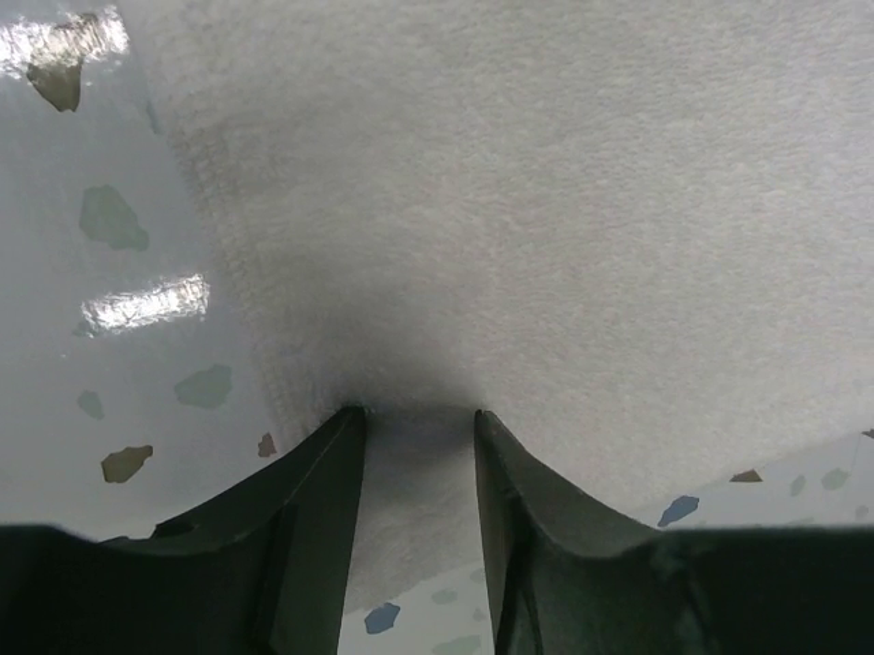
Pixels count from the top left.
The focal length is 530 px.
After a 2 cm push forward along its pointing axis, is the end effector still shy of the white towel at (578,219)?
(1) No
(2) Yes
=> 2
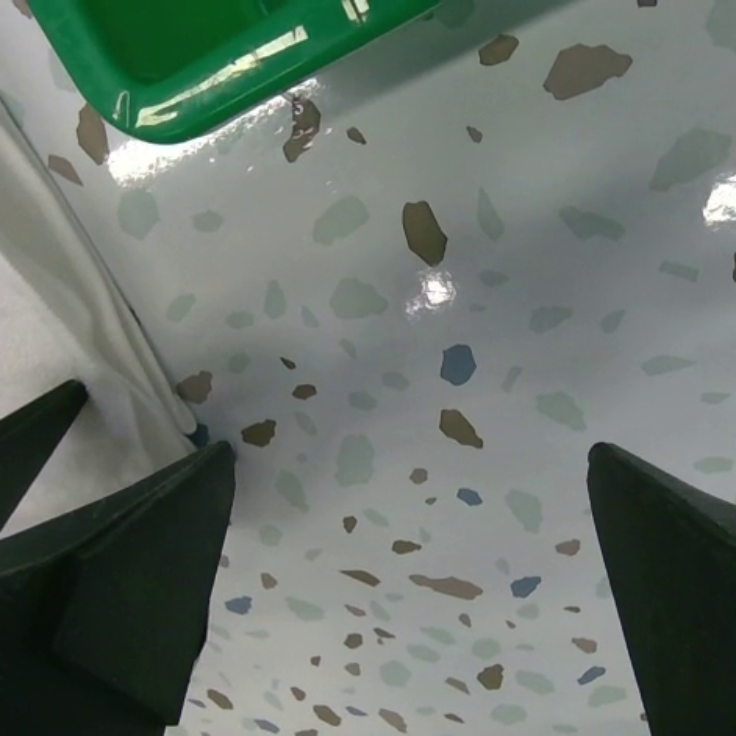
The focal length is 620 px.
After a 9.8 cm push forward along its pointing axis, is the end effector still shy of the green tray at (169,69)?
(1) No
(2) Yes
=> 1
